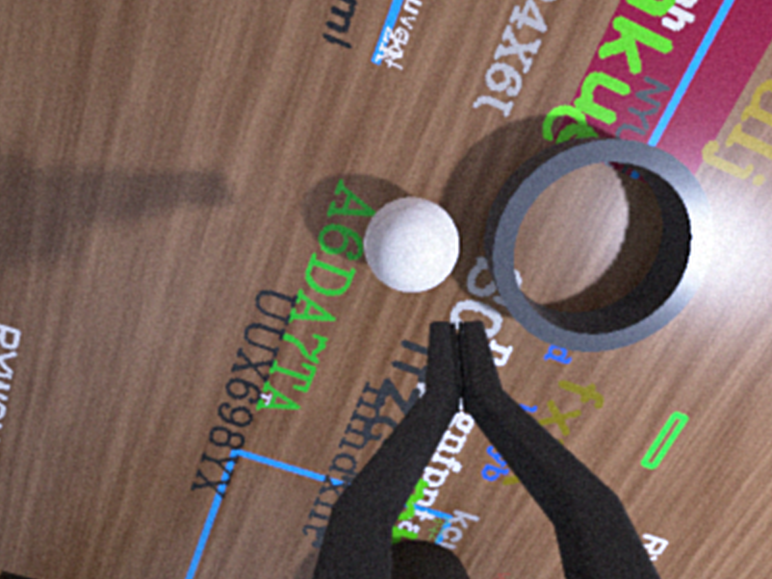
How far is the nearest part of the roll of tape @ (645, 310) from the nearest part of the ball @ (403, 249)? 1.4 cm
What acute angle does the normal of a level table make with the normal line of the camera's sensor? 21°
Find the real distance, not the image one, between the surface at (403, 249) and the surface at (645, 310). 11.6 cm
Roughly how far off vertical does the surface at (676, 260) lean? 0°
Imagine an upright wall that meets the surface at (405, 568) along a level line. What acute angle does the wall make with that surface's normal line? 84°
